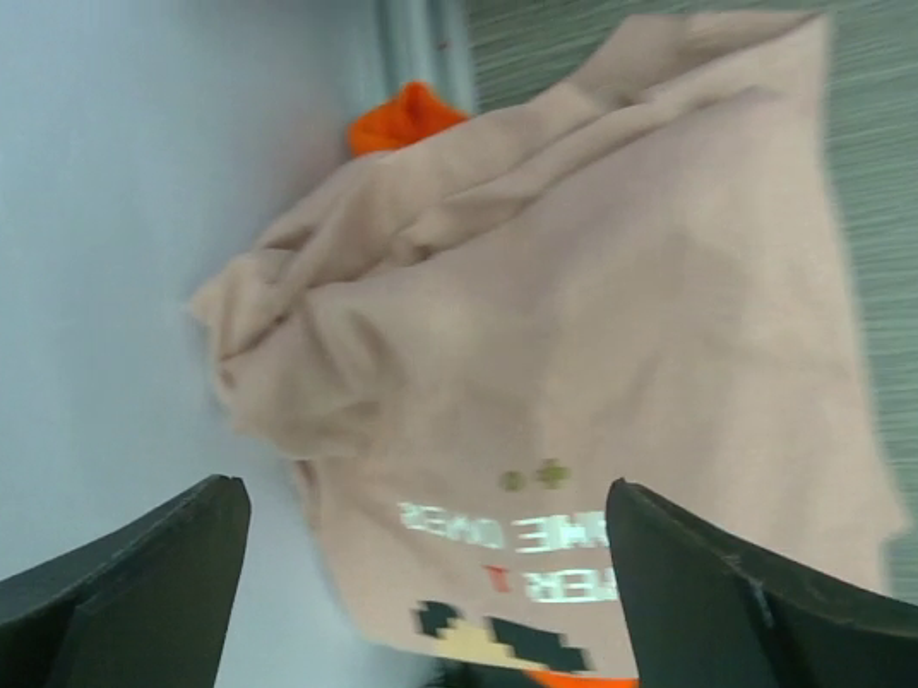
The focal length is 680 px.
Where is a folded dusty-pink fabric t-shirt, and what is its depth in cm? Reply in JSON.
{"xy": [613, 344], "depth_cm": 20.8}
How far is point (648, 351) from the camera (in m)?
0.21
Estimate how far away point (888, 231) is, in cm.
24.1
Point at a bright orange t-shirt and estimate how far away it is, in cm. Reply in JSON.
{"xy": [406, 124], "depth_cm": 31.1}
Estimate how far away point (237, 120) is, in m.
0.27
